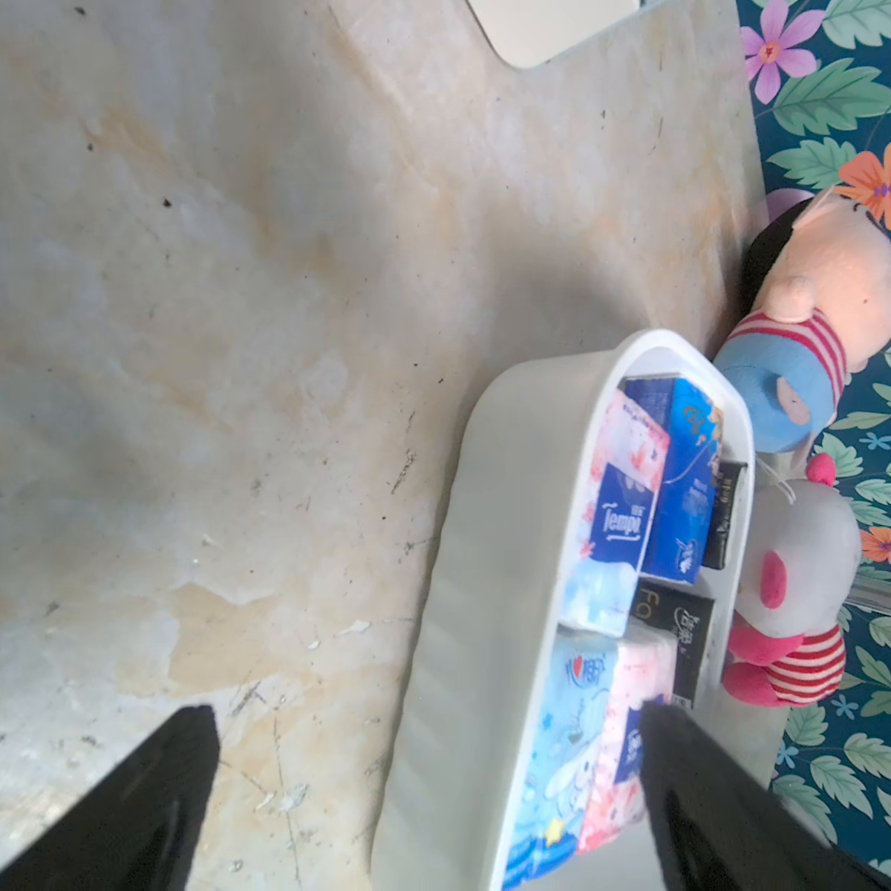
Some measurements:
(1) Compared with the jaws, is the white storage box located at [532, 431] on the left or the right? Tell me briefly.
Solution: My answer: right.
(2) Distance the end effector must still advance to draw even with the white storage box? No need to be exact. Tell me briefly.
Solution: 9 cm along the approach axis.
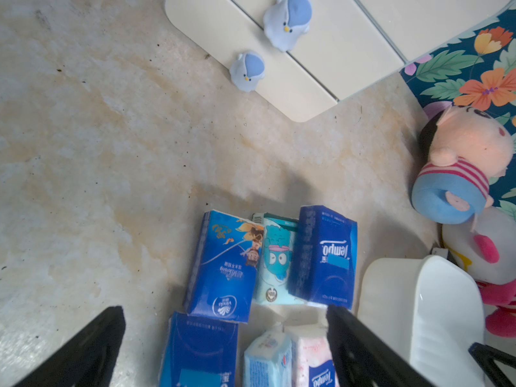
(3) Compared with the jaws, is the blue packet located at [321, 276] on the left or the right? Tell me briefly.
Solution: My answer: right.
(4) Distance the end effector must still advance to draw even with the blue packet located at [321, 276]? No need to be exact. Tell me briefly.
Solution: 6 cm along the approach axis.
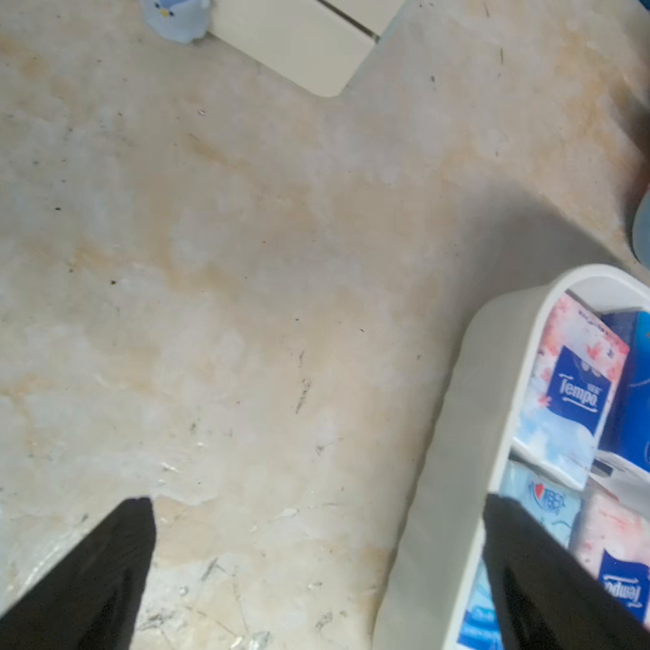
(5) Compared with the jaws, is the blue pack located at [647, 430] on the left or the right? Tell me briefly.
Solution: My answer: right.
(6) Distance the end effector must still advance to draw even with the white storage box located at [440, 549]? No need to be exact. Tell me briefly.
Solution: 5 cm along the approach axis.
